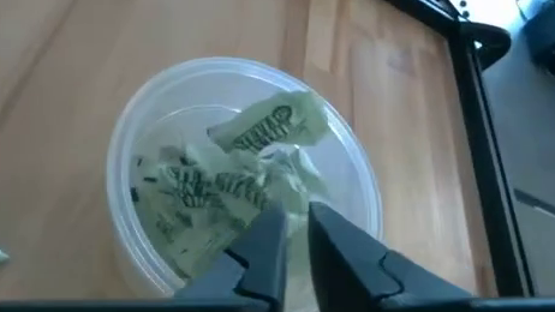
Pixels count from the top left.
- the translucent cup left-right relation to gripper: left
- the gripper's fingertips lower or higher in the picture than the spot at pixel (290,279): higher
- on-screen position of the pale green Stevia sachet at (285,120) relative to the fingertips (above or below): above
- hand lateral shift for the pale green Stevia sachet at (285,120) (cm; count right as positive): -0.3
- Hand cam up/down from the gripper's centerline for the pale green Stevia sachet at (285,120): up
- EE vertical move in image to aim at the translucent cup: up
